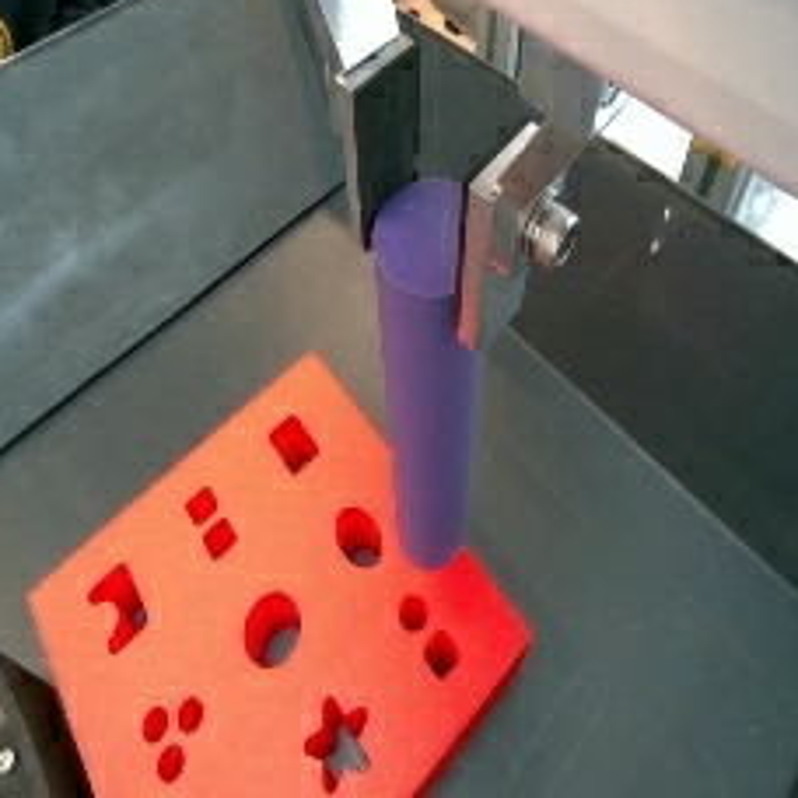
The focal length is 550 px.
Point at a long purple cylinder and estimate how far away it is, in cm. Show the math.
Pixel: (432, 379)
Edges: (388, 376), (482, 368)
Size in pixels = √((482 − 388)² + (376 − 368)²) = 94 px
True size ≈ 2.8 cm
Depth = focal length × true size ÷ size in pixels = 550 × 2.8 ÷ 94 = 16.4 cm
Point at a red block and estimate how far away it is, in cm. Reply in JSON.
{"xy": [260, 614], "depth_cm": 34.3}
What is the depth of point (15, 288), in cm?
45.6
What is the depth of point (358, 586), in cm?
33.8
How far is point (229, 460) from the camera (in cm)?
38.4
